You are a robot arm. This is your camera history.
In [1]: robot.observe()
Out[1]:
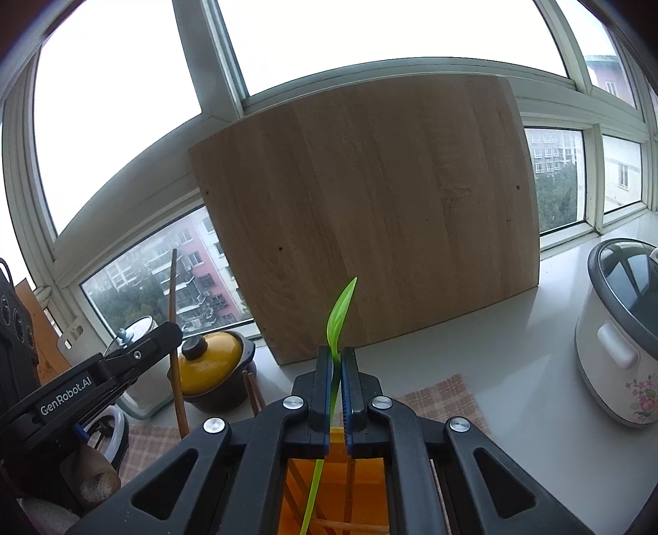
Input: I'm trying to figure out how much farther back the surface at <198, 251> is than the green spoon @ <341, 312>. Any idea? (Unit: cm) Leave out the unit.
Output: 37.8
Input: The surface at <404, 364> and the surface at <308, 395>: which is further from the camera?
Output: surface at <404, 364>
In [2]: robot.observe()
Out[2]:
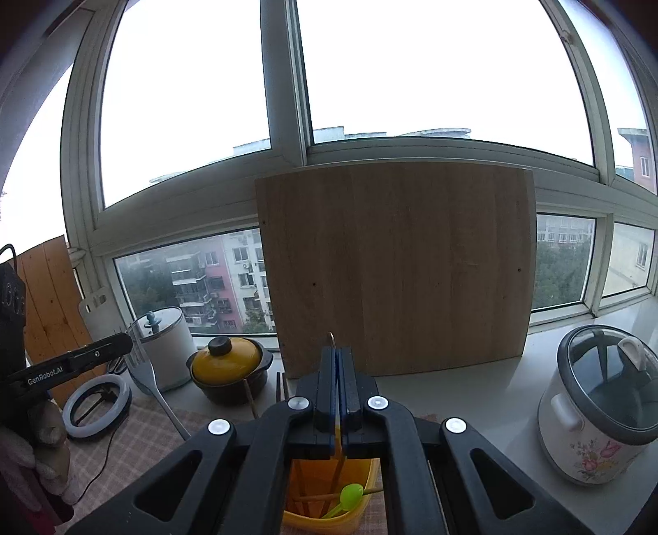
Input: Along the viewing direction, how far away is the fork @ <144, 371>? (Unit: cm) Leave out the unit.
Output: 16.6
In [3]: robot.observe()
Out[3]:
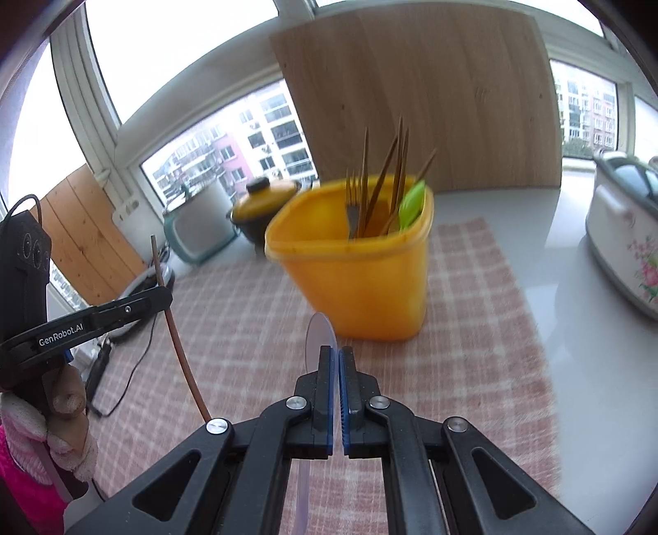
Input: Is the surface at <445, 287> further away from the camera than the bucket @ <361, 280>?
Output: yes
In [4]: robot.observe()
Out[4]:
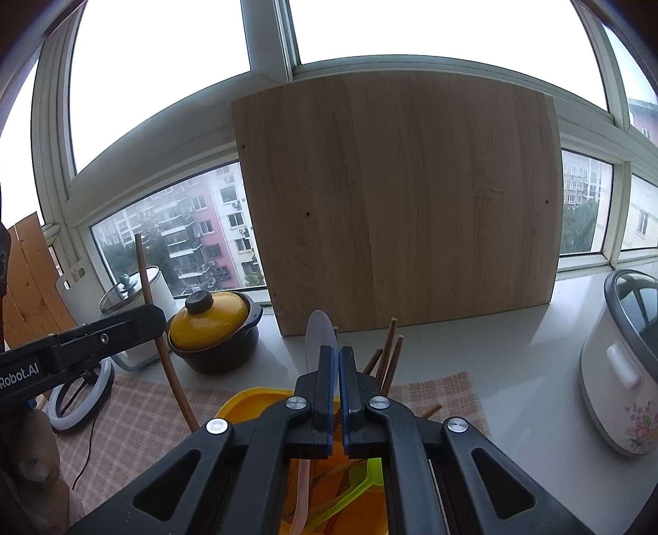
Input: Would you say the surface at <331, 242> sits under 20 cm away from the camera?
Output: no
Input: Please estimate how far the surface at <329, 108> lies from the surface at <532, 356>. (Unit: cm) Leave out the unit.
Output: 47.9
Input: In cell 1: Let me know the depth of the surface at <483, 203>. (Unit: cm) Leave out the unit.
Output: 33.7
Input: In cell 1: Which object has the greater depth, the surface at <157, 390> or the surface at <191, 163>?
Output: surface at <157, 390>
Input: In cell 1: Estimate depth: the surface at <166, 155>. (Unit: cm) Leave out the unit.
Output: 32.5
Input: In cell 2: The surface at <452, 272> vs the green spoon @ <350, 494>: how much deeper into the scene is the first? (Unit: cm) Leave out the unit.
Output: 27.1
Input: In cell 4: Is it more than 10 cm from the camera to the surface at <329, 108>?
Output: yes
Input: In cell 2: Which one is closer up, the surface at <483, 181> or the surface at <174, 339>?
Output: surface at <483, 181>
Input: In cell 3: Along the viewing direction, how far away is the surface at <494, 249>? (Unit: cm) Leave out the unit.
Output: 30.1
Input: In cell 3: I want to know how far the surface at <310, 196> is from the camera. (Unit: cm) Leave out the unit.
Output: 26.5
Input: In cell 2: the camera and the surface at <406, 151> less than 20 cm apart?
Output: no
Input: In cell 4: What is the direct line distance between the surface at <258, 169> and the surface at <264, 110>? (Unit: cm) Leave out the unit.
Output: 9.3
